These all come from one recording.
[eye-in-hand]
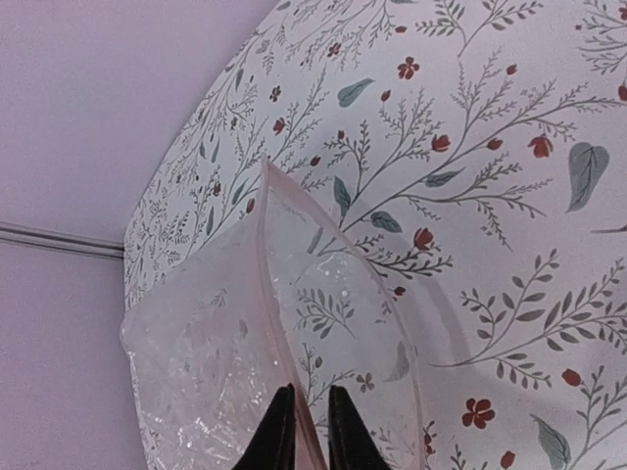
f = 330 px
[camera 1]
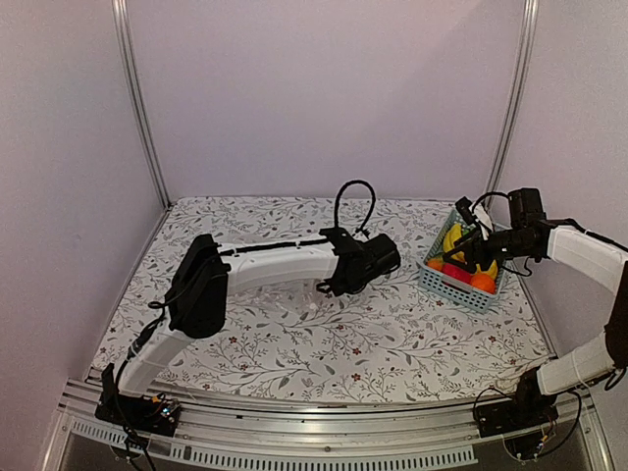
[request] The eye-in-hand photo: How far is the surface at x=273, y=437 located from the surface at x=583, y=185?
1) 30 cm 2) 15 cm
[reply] 2) 15 cm
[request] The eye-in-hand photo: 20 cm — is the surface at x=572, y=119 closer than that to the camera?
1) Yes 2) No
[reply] 1) Yes
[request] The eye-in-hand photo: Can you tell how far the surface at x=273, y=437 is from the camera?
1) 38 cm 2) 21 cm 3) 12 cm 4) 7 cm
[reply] 4) 7 cm
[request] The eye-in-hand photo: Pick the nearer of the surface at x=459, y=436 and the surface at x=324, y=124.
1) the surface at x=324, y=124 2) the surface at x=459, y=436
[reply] 2) the surface at x=459, y=436
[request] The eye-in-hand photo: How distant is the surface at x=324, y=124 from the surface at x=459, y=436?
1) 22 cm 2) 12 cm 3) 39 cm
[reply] 1) 22 cm
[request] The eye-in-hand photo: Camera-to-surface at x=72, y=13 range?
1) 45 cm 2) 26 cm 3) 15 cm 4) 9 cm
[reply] 2) 26 cm
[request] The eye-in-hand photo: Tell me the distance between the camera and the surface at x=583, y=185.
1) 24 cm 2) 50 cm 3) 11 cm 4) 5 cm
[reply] 3) 11 cm
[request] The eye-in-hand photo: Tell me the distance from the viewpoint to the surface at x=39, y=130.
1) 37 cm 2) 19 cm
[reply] 1) 37 cm
